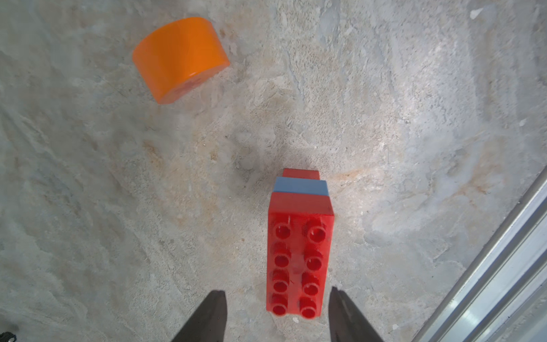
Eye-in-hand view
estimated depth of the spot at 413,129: 7 in
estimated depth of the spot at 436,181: 7 in
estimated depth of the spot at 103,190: 9 in
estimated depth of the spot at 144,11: 7 in
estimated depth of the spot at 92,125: 8 in
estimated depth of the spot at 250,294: 10 in
